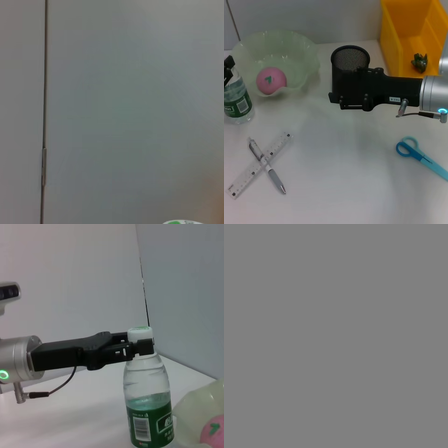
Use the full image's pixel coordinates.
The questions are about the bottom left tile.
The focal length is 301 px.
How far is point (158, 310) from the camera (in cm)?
79.1
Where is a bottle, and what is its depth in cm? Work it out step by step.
Location: (147, 403)
Endpoints: (125, 403), (170, 398)
Size in pixels = sqrt((170 - 125)**2 + (403 - 398)**2) = 45 px
Physical size ~ 5.7 cm
Depth = focal length * physical size / size in pixels = 301 * 5.7 / 45 = 38.1 cm
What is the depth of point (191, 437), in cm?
37.6
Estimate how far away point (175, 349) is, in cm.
75.4
